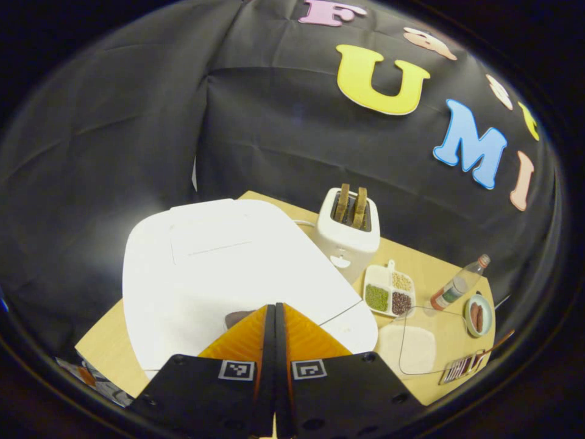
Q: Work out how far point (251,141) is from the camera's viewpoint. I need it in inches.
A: ~27.8 in.
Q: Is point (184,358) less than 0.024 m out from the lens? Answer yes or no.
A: No.
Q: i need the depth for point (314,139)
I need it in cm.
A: ~64.9 cm.
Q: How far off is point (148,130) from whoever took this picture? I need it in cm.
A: ~48.9 cm.
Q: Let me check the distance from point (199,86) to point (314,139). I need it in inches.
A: ~21.3 in.
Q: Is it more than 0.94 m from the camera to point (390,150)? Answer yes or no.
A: No.
